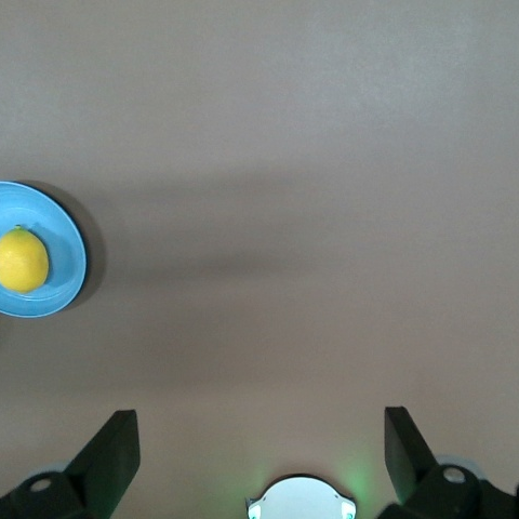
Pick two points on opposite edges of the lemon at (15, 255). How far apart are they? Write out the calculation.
Actual size ≈ 7.9 cm
Edges: (3, 236), (37, 287)
Size in the image = √((37 − 3)² + (287 − 236)²) = 61 px
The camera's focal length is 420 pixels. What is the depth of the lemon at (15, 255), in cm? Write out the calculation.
Distance = focal length × actual size ÷ size in the image = 420 × 7.9 ÷ 61 = 54.4 cm
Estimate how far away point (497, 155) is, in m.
0.54
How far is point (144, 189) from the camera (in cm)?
57.0
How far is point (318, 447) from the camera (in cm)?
69.5
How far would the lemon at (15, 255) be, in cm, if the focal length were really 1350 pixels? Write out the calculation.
Distance = focal length × actual size ÷ size in the image = 1350 × 7.9 ÷ 61 = 174.8 cm
